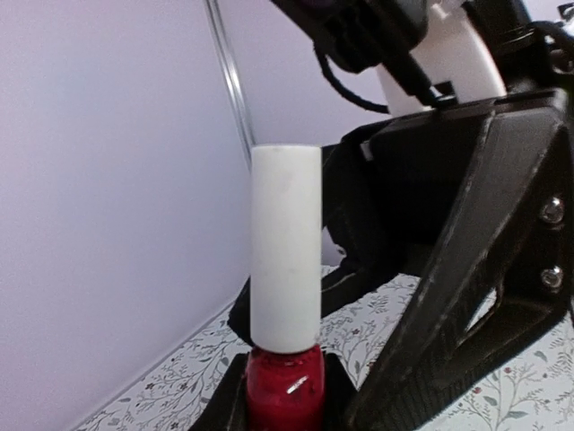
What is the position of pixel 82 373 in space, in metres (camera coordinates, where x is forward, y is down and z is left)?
(0.422, 0.297, 0.367)

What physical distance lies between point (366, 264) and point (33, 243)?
52.3 centimetres

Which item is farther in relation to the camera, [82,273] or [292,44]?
[292,44]

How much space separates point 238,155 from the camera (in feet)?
2.67

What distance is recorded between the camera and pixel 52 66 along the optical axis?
0.41m

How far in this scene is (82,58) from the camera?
0.46 meters

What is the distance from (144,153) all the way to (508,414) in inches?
29.44

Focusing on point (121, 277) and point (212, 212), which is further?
point (212, 212)

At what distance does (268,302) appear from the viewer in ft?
0.20

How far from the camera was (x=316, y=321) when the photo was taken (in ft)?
0.21

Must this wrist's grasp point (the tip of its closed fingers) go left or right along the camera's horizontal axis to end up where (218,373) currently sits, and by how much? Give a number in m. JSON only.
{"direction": "left", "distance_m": 0.115}

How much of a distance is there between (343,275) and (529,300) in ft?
0.25

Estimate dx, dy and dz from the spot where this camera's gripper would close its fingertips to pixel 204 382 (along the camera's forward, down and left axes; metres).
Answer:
(0.367, 0.243, 0.137)

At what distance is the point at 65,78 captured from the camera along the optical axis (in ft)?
1.42

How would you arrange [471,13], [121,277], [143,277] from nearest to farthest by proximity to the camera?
1. [471,13]
2. [121,277]
3. [143,277]

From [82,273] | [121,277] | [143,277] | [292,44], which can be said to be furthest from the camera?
[292,44]

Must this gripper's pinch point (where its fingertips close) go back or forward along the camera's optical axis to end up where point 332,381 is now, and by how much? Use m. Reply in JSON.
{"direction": "back", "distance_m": 0.025}

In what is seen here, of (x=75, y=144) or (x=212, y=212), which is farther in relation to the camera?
(x=212, y=212)

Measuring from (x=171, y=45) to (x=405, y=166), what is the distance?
73.0 centimetres

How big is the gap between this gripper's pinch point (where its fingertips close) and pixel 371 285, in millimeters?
56

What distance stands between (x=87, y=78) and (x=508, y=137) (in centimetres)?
64.7

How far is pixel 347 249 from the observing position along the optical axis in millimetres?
128

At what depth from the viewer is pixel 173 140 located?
642mm

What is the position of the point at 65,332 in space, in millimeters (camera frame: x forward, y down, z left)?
(412, 211, 383)

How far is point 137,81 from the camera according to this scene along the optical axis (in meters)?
0.56

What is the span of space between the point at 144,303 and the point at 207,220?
247 millimetres

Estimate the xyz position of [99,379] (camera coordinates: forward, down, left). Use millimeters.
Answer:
(446, 316, 349)
